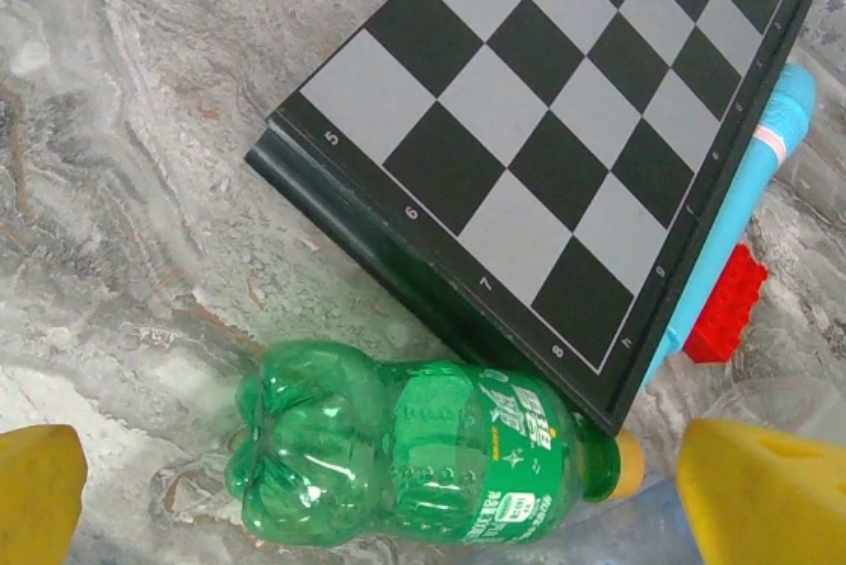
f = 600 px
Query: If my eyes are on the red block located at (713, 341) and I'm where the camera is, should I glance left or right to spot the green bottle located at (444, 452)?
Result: left
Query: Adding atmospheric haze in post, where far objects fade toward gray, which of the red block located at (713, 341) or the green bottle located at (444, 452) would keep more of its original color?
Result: the green bottle
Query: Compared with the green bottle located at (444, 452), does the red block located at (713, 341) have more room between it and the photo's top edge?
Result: no
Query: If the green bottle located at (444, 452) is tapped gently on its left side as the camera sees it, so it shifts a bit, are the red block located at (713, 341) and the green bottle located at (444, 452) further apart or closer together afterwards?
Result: closer together
